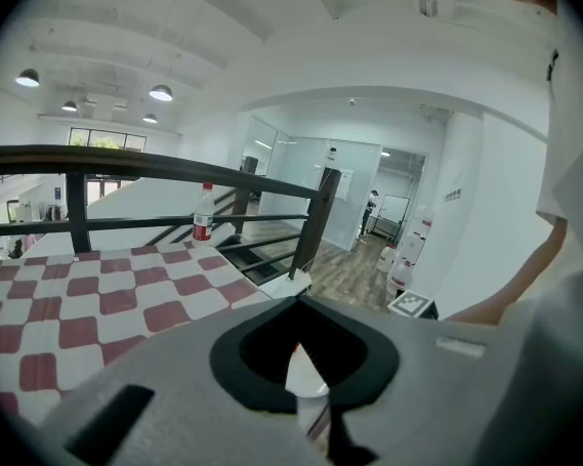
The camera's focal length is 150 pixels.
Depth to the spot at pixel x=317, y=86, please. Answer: 1.38 metres
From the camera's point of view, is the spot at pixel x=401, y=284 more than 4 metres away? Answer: No
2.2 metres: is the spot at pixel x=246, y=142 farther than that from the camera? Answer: Yes
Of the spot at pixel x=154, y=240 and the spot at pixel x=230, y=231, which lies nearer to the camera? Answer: The spot at pixel x=154, y=240
